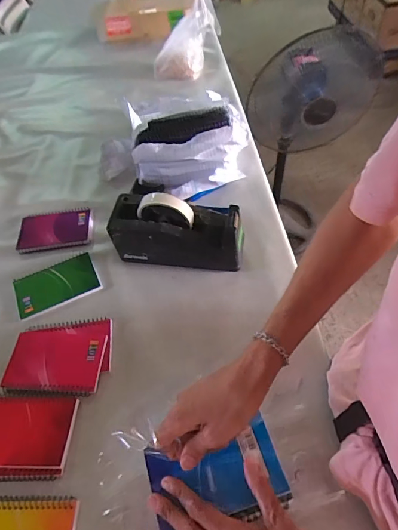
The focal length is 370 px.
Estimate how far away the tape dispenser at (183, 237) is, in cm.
57.5
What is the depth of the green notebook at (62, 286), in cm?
59.9
